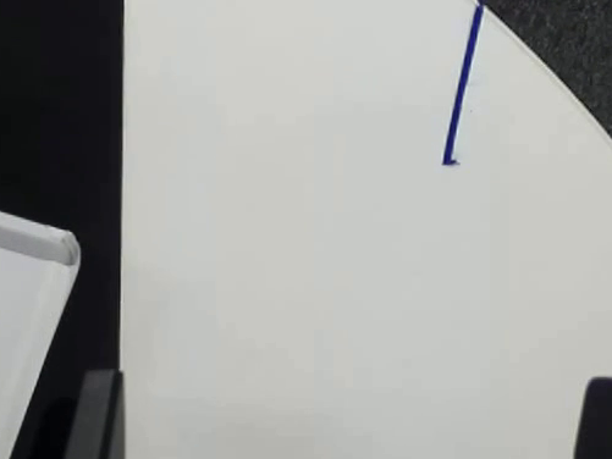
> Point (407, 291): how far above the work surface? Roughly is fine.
It's 0 cm up.
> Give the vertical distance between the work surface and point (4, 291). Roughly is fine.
Its height is 4 cm.
